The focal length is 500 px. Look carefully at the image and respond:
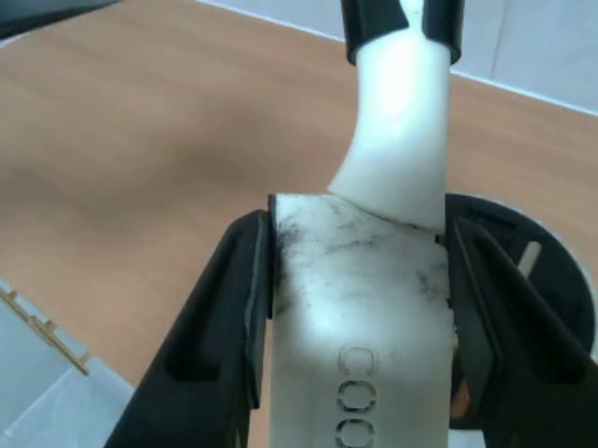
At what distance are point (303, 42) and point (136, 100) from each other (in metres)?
0.299

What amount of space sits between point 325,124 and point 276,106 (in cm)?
9.4

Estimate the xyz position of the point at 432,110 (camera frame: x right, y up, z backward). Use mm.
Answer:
(32, 27, -120)

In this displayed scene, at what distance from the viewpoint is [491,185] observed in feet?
1.981

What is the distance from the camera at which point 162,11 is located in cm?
105.6

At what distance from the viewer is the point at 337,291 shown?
11.5cm

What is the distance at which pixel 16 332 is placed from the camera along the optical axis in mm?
1148

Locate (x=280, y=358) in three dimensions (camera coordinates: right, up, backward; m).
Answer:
(-0.004, -0.031, -0.116)

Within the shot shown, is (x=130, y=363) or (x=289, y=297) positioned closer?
(x=289, y=297)

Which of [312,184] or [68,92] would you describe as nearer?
[312,184]

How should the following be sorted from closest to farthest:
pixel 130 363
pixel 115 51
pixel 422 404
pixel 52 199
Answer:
1. pixel 422 404
2. pixel 130 363
3. pixel 52 199
4. pixel 115 51

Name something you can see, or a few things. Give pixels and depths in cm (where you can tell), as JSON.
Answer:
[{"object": "holder", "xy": [554, 275], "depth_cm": 27.1}, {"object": "spatula", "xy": [361, 329]}]

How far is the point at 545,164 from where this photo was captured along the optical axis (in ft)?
2.014

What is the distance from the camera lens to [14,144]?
2.588ft

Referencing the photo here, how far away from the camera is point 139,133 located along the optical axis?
0.771m

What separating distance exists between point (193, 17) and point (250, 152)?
1.498 ft

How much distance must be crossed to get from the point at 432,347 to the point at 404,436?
0.021 m

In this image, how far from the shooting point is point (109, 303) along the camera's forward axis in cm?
54.2
